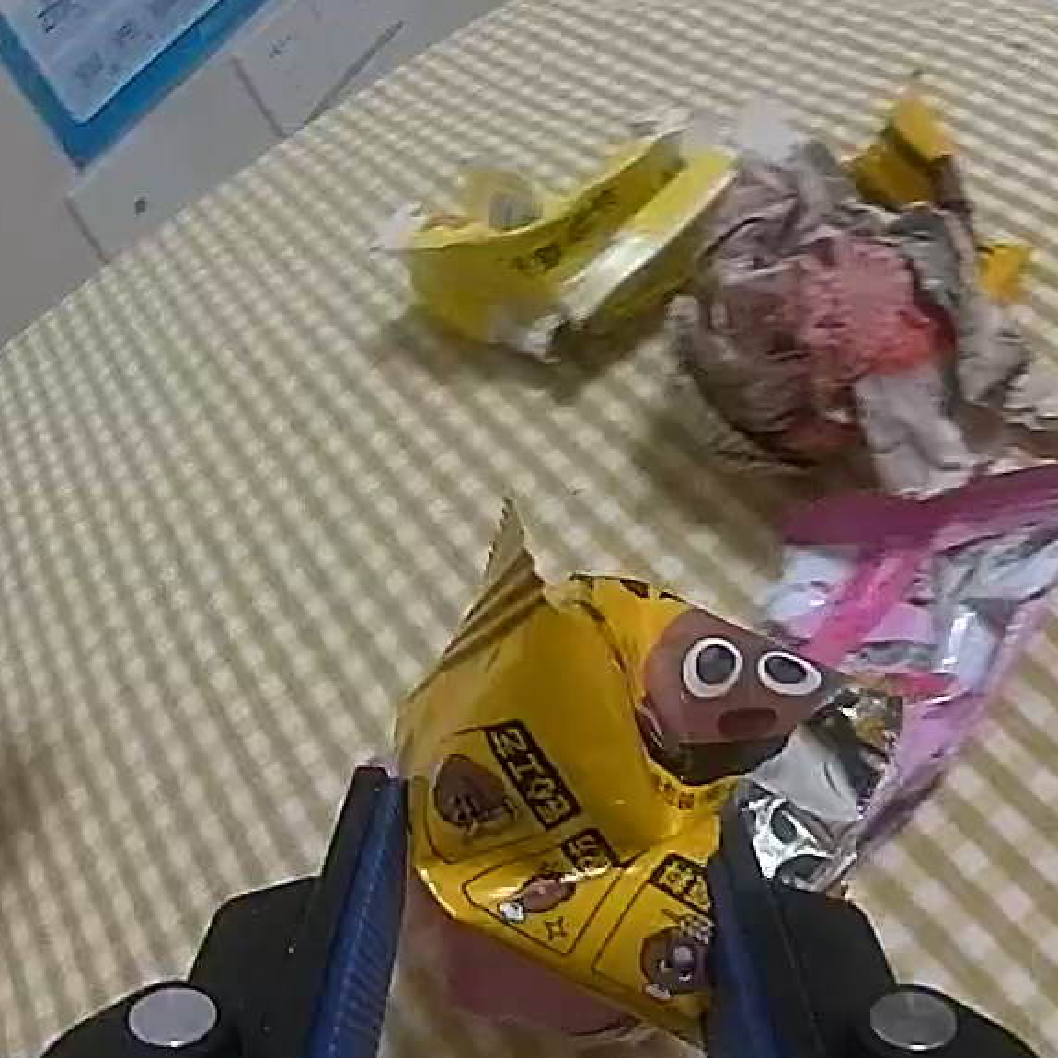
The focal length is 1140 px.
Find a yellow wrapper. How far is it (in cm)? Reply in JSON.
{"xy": [578, 747], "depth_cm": 11.7}
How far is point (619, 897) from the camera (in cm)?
11.2
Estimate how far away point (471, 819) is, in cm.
12.1
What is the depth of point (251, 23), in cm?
77.1
